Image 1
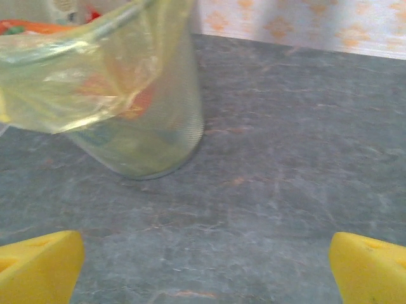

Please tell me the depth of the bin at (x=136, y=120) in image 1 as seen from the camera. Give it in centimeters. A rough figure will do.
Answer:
29 centimetres.
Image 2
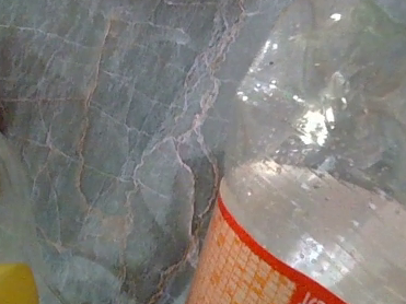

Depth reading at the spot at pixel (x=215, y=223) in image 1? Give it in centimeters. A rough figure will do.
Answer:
37 centimetres.
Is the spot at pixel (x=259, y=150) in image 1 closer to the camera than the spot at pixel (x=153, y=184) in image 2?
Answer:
No.
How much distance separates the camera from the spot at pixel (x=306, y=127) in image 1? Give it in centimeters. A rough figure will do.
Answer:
43 centimetres.
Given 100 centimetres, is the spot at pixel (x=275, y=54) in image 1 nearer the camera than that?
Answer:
Yes.
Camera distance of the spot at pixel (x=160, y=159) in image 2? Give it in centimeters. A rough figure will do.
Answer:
14 centimetres.
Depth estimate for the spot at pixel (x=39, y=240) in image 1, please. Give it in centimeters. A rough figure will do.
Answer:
8 centimetres.
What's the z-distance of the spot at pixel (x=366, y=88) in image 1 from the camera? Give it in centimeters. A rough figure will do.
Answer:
45 centimetres.
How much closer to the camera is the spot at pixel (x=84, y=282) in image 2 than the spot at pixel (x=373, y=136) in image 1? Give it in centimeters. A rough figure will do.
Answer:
25 centimetres.
